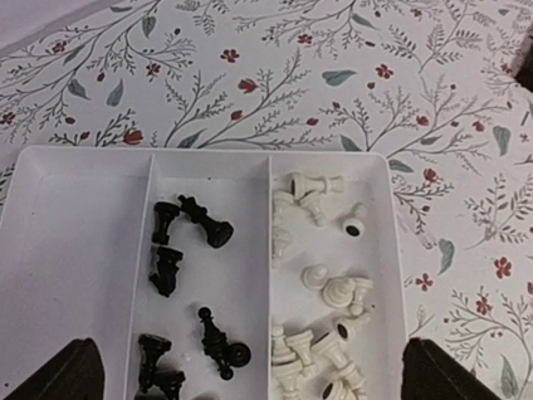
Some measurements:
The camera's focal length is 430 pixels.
Question for the scene: gripper goes 0.07 m ahead in its facing direction — is the plastic tray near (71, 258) still beyond it? Write 1 for yes and 0 for no. Answer: 1
how far do I still have to push forward to be even with the white pawn near (313, 274)
(Unit: meters) Digits only. Answer: 0.144
Quick one: lateral offset from the jaws to the white pawn near (313, 274)? (Unit: meters) Digits only. Count right as positive. Answer: 0.040
